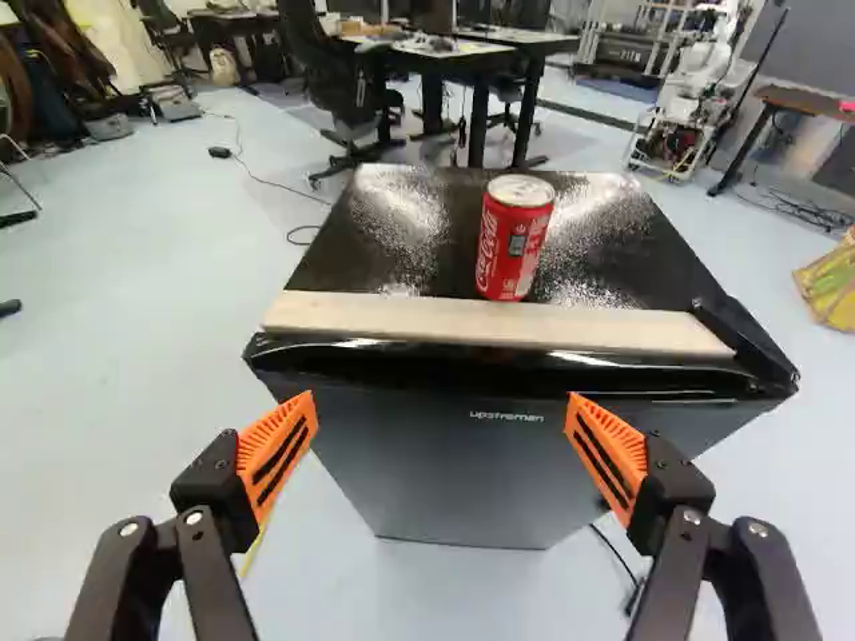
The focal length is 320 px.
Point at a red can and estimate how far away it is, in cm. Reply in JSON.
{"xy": [517, 200], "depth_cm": 25.1}
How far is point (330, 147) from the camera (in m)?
2.81
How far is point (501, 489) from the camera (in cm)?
46.4
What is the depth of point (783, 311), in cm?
151.7
